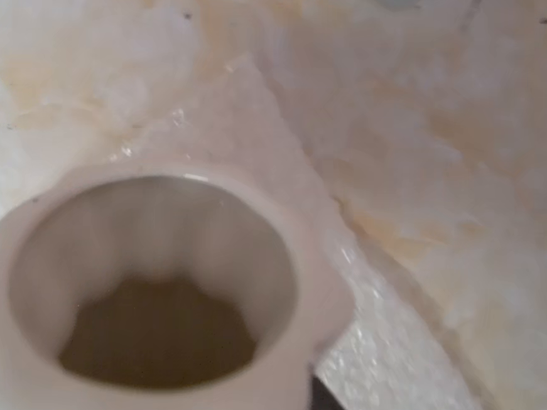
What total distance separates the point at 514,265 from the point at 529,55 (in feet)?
0.291

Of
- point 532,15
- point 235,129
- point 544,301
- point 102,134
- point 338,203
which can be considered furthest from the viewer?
point 544,301

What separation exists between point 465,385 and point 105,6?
0.228 m

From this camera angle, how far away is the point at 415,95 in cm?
20.0

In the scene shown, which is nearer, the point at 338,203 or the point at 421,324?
the point at 338,203

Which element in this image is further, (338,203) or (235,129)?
(338,203)

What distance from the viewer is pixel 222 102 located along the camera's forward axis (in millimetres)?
167

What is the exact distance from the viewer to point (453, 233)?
0.220 metres

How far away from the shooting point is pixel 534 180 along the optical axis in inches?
9.13

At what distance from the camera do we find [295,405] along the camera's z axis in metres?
0.067

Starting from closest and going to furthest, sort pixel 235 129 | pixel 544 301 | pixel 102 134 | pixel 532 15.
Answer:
pixel 102 134 < pixel 235 129 < pixel 532 15 < pixel 544 301

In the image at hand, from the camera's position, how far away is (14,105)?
13.5cm

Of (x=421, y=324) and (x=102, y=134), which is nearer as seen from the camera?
(x=102, y=134)

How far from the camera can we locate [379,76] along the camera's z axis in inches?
7.56

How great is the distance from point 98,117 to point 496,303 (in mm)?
199

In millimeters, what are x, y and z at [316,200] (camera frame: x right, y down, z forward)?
(16, -2, 190)

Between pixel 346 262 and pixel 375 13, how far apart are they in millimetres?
98

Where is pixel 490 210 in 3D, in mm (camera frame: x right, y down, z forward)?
(92, 1, 226)

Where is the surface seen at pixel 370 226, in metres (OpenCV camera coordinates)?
(0.038, 0.008, 0.203)

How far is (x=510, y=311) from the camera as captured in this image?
24.0cm

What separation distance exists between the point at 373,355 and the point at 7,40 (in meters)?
0.198

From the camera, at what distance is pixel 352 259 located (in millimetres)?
202
